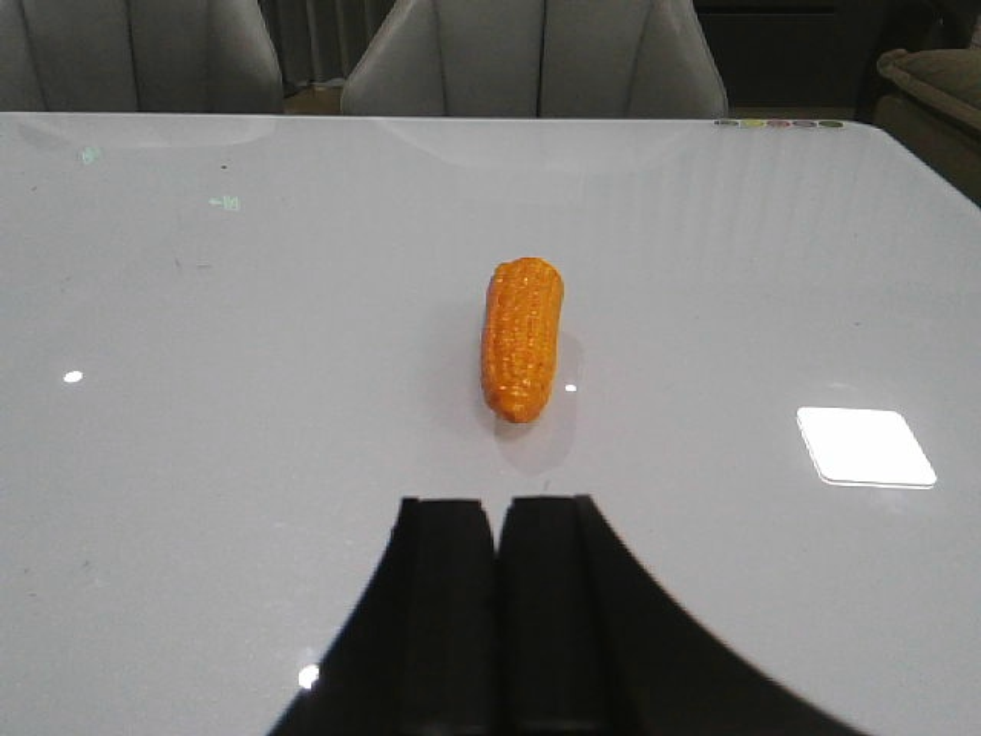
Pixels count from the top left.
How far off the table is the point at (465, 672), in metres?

It's 0.176 metres up.

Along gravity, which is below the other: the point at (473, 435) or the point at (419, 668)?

It's the point at (473, 435).

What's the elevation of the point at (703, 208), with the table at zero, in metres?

It's 0.000 metres up.

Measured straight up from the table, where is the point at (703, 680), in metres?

It's 0.180 metres up.

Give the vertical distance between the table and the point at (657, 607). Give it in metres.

It's 0.176 metres up.

